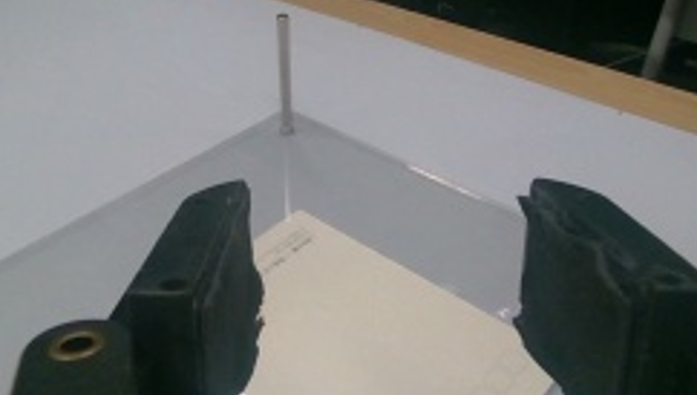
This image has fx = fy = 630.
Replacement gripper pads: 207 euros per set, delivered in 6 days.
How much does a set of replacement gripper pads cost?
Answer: A set of replacement gripper pads costs 207 euros.
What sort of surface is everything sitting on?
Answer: A pale, whitish tabletop
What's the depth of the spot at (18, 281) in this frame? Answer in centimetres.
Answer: about 25.2 cm
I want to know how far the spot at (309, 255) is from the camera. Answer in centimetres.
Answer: about 27.1 cm
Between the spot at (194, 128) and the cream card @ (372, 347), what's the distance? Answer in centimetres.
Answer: about 18.0 cm
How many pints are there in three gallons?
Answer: 24 pints
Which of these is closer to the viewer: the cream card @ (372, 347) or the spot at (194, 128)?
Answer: the cream card @ (372, 347)
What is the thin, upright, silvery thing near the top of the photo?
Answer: It looks like a slim metal rod or post standing upright.
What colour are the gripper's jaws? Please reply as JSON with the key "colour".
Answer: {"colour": "black"}
